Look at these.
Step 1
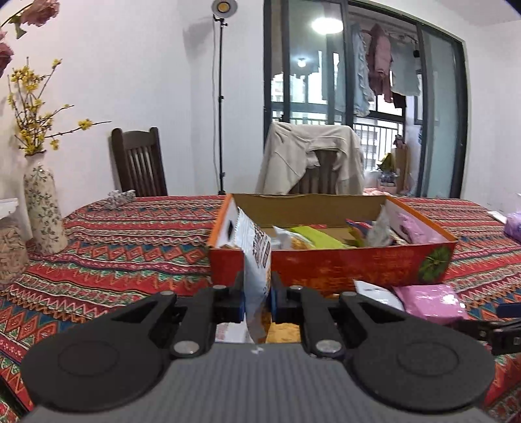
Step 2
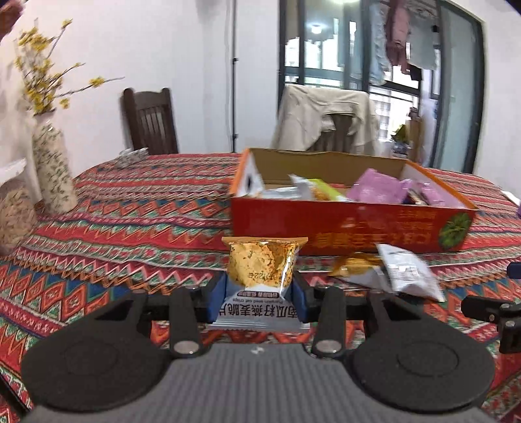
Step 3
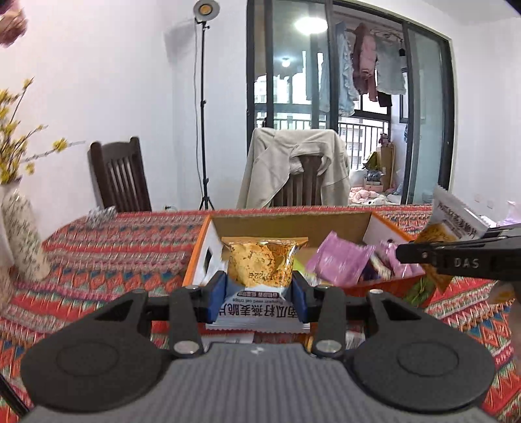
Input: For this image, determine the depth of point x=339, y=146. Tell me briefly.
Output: 1.15 m or so.
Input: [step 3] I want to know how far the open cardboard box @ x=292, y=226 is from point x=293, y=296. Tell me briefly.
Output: About 0.34 m apart.
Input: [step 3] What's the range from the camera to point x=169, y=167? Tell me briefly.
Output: Maybe 1.68 m.
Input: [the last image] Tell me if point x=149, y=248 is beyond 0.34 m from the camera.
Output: Yes.
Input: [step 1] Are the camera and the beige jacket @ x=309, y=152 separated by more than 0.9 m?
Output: Yes.
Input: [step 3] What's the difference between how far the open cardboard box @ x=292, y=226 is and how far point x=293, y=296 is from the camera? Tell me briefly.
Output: Roughly 0.33 m.
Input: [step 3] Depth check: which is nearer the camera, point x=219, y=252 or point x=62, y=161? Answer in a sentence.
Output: Point x=219, y=252 is closest.
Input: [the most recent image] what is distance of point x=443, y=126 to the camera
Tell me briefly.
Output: Looks like 2.05 m.
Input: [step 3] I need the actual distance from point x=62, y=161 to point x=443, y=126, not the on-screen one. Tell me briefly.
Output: Around 3.22 m.
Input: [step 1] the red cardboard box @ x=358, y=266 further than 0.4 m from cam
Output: No.
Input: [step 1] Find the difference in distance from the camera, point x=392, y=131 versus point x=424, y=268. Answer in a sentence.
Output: Point x=392, y=131 is 3.35 m farther back.
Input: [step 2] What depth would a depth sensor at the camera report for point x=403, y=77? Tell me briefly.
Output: Close to 2.95 m.
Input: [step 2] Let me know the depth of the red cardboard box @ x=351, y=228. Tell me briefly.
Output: Maybe 0.25 m.
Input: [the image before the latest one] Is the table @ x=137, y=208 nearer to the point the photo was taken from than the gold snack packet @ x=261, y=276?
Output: No.
